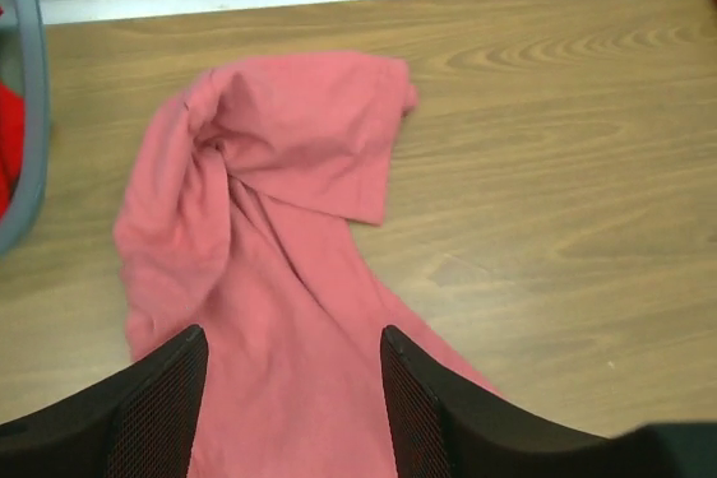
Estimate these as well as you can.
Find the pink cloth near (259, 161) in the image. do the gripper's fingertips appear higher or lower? lower
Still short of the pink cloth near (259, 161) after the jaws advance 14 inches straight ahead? no
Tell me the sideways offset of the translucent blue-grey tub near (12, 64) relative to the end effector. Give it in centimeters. left by 21.3 centimeters
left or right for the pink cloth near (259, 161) left
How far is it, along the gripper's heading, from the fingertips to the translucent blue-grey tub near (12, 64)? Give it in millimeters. 270 millimeters
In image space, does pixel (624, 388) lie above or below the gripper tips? below
